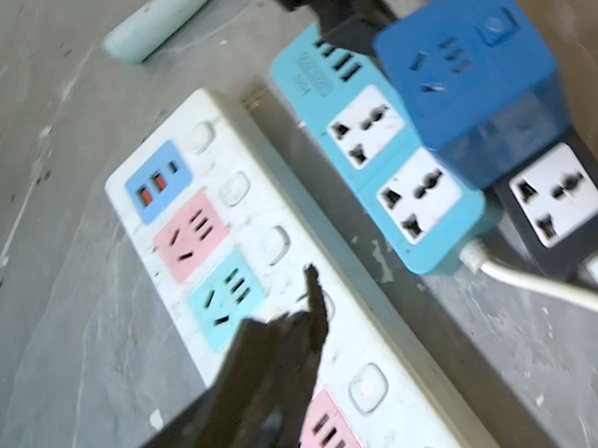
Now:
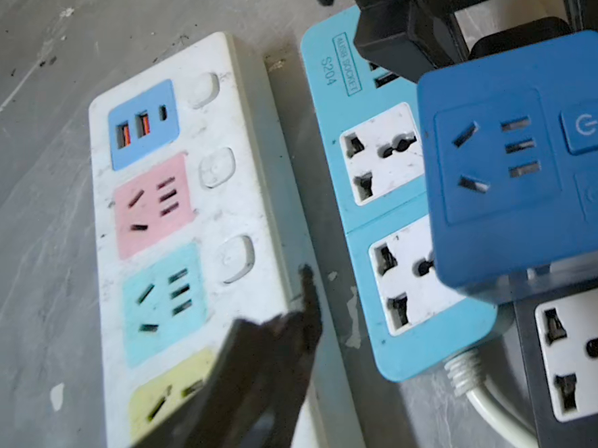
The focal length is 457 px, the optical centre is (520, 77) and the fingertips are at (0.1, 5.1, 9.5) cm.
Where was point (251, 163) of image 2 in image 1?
[261, 174]
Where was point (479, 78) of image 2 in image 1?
[415, 23]
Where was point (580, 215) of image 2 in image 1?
[503, 78]
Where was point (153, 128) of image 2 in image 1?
[168, 181]
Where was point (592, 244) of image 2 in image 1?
[516, 91]
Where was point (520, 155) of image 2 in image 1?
[457, 59]
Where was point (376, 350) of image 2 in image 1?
[405, 260]
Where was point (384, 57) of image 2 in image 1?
[344, 39]
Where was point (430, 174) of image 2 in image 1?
[402, 95]
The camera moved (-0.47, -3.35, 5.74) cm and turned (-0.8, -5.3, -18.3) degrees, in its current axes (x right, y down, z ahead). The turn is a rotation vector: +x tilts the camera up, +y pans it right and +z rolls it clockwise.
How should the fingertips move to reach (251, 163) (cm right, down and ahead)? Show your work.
Same point in image 1: (261, 174)
Lens distortion: small
Corrected for the turn = (261, 174) rotated by (0.8, 5.3, 18.3) degrees = (299, 88)
Parallax in y = 88 - 163 = -75 px
Pixels from centre = 88 - 77 = 11 px
Depth = (focal length * move down - pixels from centre * move ahead) / parallax = (457 * (-3.35) - 11 * 5.74) / (-75) = (-1530.95 - 63.14) / (-75) = -1594.09 / (-75) = 21.3 cm
Right of the camera ≈ -12.7 cm
Down from the camera ≈ 3.7 cm
Offset = (right, down, depth) - fingertips = (-12.7, 3.7, 21.3) - (0.1, 5.1, 9.5) = (-12.8, -1.4, 11.8) cm
Between the fingers? no
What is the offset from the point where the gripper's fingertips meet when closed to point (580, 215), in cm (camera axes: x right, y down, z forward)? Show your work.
Same point in image 1: (503, 78)
Lens distortion: small
Corrected for the turn = (503, 78) rotated by (0.8, 5.3, 18.3) degrees = (546, 73)
Parallax in y = 73 - 215 = -142 px
Pixels from centre = 73 - 77 = -4 px
Depth = (focal length * move down - pixels from centre * move ahead) / parallax = (457 * (-3.35) - (-4) * 5.74) / (-142) = (-1530.95 - (-22.96)) / (-142) = -1507.99 / (-142) = 10.6 cm
Right of the camera ≈ 1.4 cm
Down from the camera ≈ 3.0 cm
Offset = (right, down, depth) - fingertips = (1.4, 3.0, 10.6) - (0.1, 5.1, 9.5) = (1.3, -2.1, 1.1) cm
Between the fingers? no
